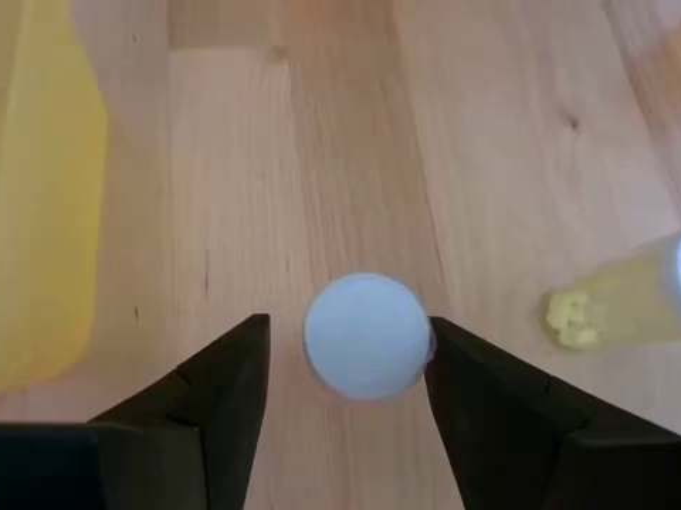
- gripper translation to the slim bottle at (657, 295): 7.3cm to the right, 1.1cm up and 0.2cm forward
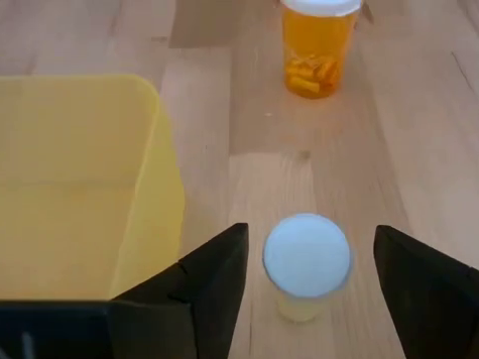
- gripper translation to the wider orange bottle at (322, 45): 1.1cm to the right, 6.6cm up and 10.1cm forward
